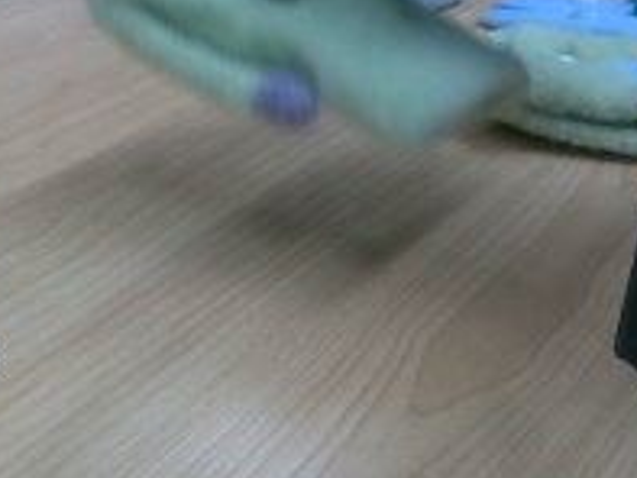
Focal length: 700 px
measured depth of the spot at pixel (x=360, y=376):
17.6 centimeters
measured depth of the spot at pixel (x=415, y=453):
15.9 centimeters
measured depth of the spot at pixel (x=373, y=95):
17.5 centimeters
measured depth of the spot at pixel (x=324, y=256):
21.4 centimeters
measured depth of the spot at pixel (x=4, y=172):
24.8 centimeters
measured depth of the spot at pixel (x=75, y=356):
17.7 centimeters
